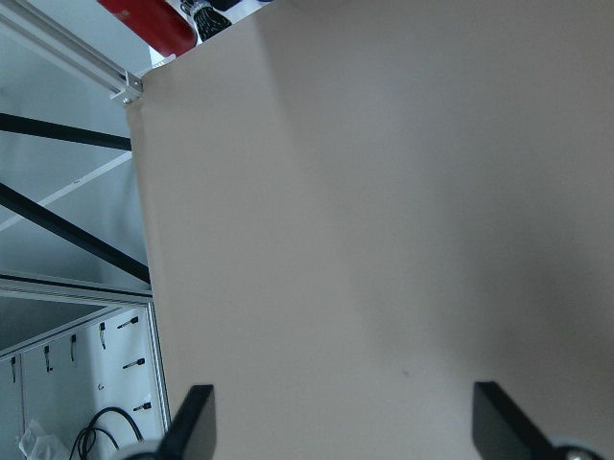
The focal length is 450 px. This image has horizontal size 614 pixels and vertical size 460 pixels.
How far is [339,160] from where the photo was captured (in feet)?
1.52

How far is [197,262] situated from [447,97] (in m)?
0.32

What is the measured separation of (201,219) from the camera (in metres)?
0.51

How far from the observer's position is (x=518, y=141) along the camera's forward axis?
1.312ft

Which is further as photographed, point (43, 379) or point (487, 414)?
point (43, 379)

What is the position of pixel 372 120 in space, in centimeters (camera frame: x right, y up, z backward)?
(6.7, 11.5, -45.7)

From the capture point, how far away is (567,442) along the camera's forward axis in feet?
1.11

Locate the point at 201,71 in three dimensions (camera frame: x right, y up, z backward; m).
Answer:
(-0.131, 0.200, -0.553)

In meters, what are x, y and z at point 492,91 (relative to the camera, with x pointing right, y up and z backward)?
(0.173, 0.132, -0.417)

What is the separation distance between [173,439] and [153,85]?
1.809 feet

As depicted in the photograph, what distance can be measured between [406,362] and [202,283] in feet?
0.77

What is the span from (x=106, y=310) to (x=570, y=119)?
131.1 centimetres

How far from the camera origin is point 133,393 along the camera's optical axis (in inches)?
48.42

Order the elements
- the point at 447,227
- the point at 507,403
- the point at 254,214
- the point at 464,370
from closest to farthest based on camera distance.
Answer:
the point at 507,403, the point at 464,370, the point at 447,227, the point at 254,214

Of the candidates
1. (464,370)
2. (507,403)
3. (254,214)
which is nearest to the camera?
(507,403)

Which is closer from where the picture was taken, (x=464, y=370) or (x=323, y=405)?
(x=464, y=370)

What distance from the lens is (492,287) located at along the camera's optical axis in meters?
0.38

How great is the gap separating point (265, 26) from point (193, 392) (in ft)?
1.62

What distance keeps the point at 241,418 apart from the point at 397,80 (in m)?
0.38

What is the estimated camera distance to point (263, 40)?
52.9 centimetres

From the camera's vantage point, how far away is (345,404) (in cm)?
41.2

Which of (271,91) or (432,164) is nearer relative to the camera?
(432,164)

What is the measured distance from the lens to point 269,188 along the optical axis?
1.598 ft
